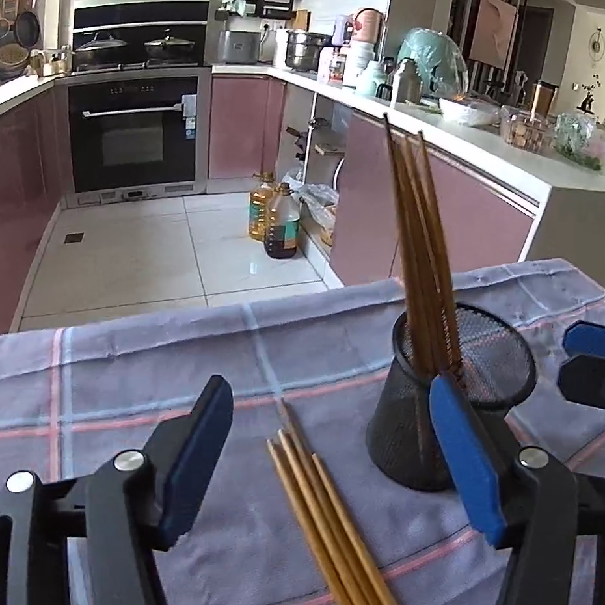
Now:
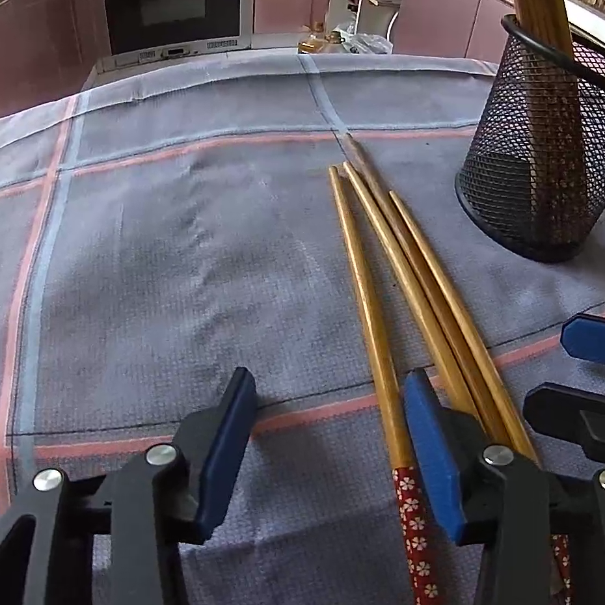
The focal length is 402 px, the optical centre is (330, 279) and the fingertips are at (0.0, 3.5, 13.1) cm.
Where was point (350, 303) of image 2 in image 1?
[287, 545]
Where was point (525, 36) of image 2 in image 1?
[404, 364]
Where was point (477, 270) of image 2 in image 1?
[378, 510]
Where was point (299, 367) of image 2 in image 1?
[256, 588]
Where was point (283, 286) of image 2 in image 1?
[240, 536]
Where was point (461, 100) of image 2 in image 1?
[377, 339]
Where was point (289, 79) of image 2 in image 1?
[234, 337]
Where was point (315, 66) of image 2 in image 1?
[254, 321]
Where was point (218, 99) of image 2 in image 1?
[179, 360]
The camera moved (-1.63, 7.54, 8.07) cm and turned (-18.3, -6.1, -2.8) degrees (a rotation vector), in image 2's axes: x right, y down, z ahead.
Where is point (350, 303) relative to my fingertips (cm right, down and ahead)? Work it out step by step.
In image 1: (287, 545)
Lens distortion: too large to triangulate
Depth ~ 15.2 cm
Right of the camera = (x - centre x) * depth / focal length = (350 - 330) * 15.2 / 402 = 0.8 cm
Down from the camera = (y - centre y) * depth / focal length = (303 - 279) * 15.2 / 402 = 0.9 cm
From the fingertips = (right, down, depth) - fingertips = (0.8, 0.9, 15.2) - (0.0, 3.5, 13.1) = (0.8, -2.6, 2.1) cm
Would closing now pinch that exact spot? no
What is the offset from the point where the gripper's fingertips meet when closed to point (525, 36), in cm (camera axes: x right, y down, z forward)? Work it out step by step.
In image 1: (404, 364)
Lens distortion: too large to triangulate
Depth ~ 12.1 cm
Right of the camera ~ 7.6 cm
Down from the camera ~ -9.4 cm
From the fingertips = (right, down, depth) - fingertips = (7.6, -9.4, 12.1) - (0.0, 3.5, 13.1) = (7.6, -12.9, -1.0) cm
Would closing now pinch that exact spot? no
